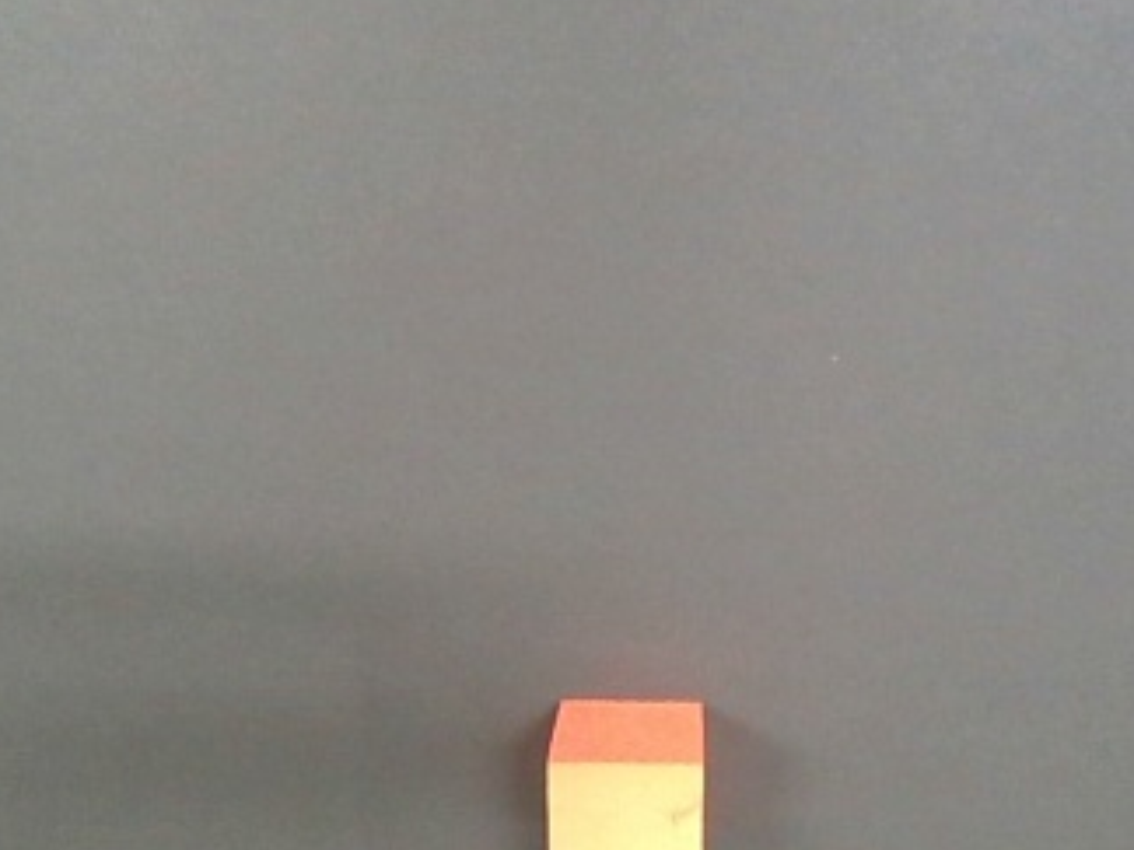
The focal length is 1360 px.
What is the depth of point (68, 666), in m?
0.590
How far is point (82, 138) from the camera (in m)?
0.540
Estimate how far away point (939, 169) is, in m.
0.522
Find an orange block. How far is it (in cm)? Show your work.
Pixel: (628, 806)
Edges: (544, 806), (705, 806)
Apparent span = 705 - 544 = 161 px
Physical span ~ 6.3 cm
Distance = focal length * physical span / apparent span = 1360 * 6.3 / 161 = 53.2 cm
